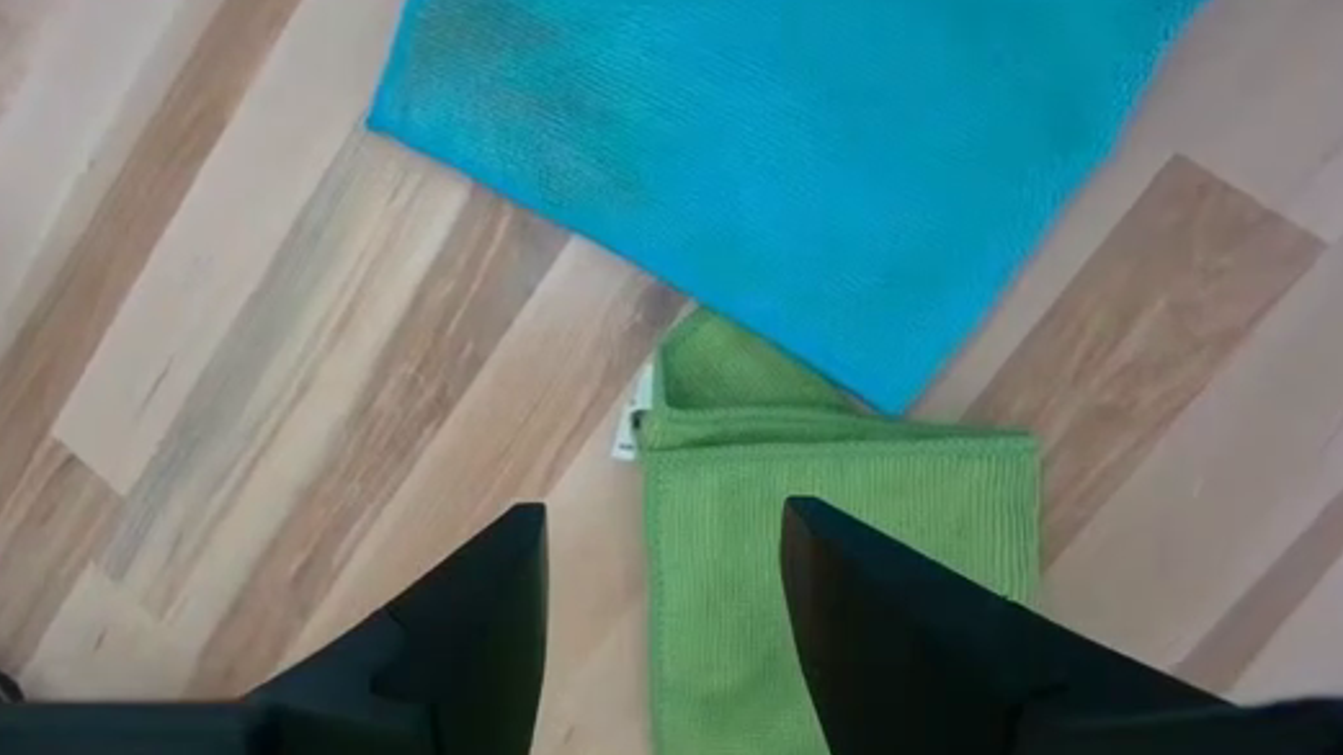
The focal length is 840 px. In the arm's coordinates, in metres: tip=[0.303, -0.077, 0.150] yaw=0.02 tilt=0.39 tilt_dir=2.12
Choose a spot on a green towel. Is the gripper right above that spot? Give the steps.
Green towel: pixel (756, 436)
Spot straight below the gripper: (716, 451)
Gap right in the picture ≈ 0.011 m
Gap up in the picture ≈ 0.004 m
Picture right, in the arm's axes = (cos(yaw), sin(yaw)) = (cos(0.02), sin(0.02)) = (1.000, 0.020)
Picture up, in the arm's axes = (-sin(yaw), cos(yaw)) = (-0.020, 1.000)
Move = gap right × picture right + gap up × picture up = 0.011 × (1.000, 0.020) + 0.004 × (-0.020, 1.000) = (0.011, 0.004) m
New position = tip + move = (0.303, -0.077) + (0.011, 0.004) = (0.314, -0.073) m
Length of the move = √(0.011² + 0.004²) = 0.012 m
Lined up (within 0.02 m)? 0.012 < 0.02, so yes
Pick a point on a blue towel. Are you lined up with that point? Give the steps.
Blue towel: pixel (800, 101)
Spot straight below the gripper: (716, 451)
Gap right in the picture ≈ 0.025 m
Gap up in the picture ≈ 0.105 m
Picture right, in the arm's axes = (cos(yaw), sin(yaw)) = (cos(0.02), sin(0.02)) = (1.000, 0.020)
Picture up, in the arm's axes = (-sin(yaw), cos(yaw)) = (-0.020, 1.000)
Move = gap right × picture right + gap up × picture up = 0.025 × (1.000, 0.020) + 0.105 × (-0.020, 1.000) = (0.023, 0.105) m
New position = tip + move = (0.303, -0.077) + (0.023, 0.105) = (0.326, 0.028) m
Length of the move = √(0.023² + 0.105²) = 0.107 m
Lined up (within 0.02 m)? 0.107 ≥ 0.02, so no
